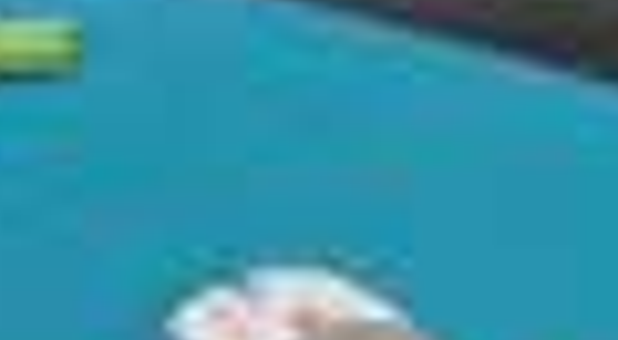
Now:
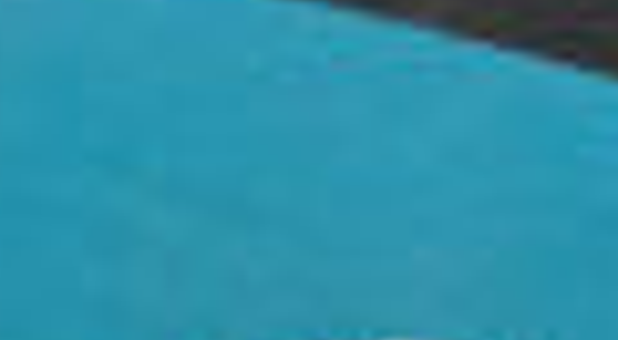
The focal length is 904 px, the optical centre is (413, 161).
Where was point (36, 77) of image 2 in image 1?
[171, 57]
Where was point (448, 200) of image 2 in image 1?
[475, 142]
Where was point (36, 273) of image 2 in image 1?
[188, 169]
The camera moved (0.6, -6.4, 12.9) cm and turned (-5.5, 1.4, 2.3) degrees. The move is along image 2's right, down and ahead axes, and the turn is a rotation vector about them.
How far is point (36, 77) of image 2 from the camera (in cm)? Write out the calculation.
Same point in image 1: (171, 57)
Lens distortion: too large to triangulate
Depth by eye ≈ 35.2 cm
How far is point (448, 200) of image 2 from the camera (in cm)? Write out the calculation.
Same point in image 1: (475, 142)
Lens distortion: small
Corrected for the turn = (475, 142) rotated by (5.5, -1.4, -2.3) degrees = (451, 53)
Shift in y = 53 - 200 = -147 px
Pixels from centre = 53 - 161 = -108 px
Depth = (focal length × move down - pixels from centre × move ahead) / shift = (904 × (-6.4) - (-108) × 12.9) / (-147) = (-5785.6 - (-1393.2)) / (-147) = -4392.4 / (-147) = 29.9 cm
